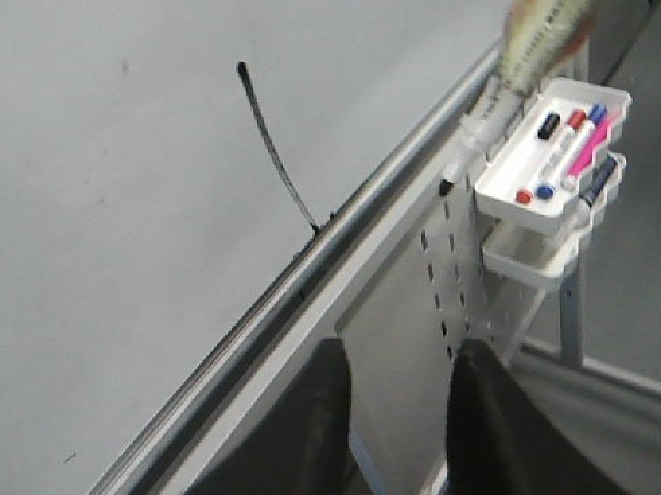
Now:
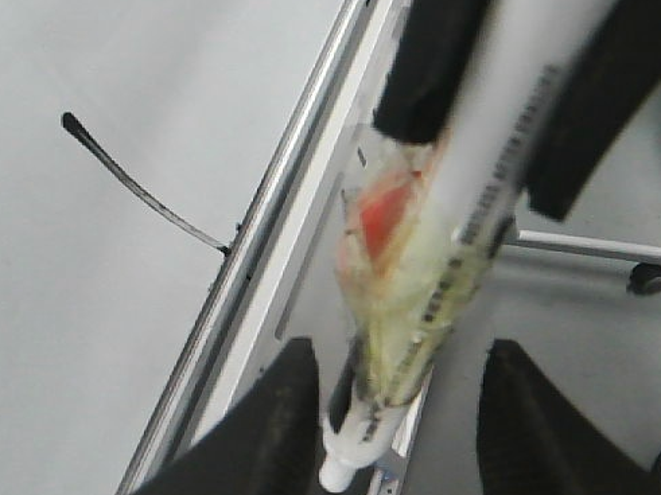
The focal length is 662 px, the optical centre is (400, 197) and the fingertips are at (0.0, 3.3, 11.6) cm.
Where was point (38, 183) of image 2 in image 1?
[206, 104]
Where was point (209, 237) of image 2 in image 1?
[307, 211]
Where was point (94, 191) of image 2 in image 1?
[241, 132]
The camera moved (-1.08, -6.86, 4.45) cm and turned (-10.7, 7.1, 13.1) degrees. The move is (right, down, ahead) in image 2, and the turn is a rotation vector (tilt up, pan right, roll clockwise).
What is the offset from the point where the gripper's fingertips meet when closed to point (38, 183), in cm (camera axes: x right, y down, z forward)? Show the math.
In image 1: (206, 104)
Lens distortion: small
With the camera's turn undone = (206, 104) rotated by (10.7, -7.1, -13.1) degrees = (71, 28)
Disparity in y = 28 - 183 = -155 px
Pixels from centre = 28 - 197 = -169 px
Depth = (focal length * move down - pixels from centre * move ahead) / disparity = (662 * (-6.86) - (-169) * 4.45) / (-155) = (-4541.32 - (-752.05)) / (-155) = -3789.27 / (-155) = 24.4 cm
Right of the camera = (x - centre x) * depth / focal length = (38 - 400) * 24.4 / 662 = -13.3 cm
Down from the camera = (y - centre y) * depth / focal length = (183 - 197) * 24.4 / 662 = -0.5 cm
Offset = (right, down, depth) - fingertips = (-13.3, -0.5, 24.4) - (0.0, 3.3, 11.6) = (-13.3, -3.8, 12.8) cm
Between the fingers? no
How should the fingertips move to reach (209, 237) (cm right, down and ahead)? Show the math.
In image 1: (307, 211)
Lens distortion: small
With the camera's turn undone = (307, 211) rotated by (10.7, -7.1, -13.1) degrees = (212, 117)
Disparity in y = 117 - 237 = -120 px
Pixels from centre = 117 - 197 = -80 px
Depth = (focal length * move down - pixels from centre * move ahead) / disparity = (662 * (-6.86) - (-80) * 4.45) / (-120) = (-4541.32 - (-356)) / (-120) = -4185.32 / (-120) = 34.9 cm
Right of the camera = (x - centre x) * depth / focal length = (209 - 400) * 34.9 / 662 = -10.1 cm
Down from the camera = (y - centre y) * depth / focal length = (237 - 197) * 34.9 / 662 = 2.1 cm
Offset = (right, down, depth) - fingertips = (-10.1, 2.1, 34.9) - (0.0, 3.3, 11.6) = (-10.1, -1.2, 23.3) cm
Between the fingers? no
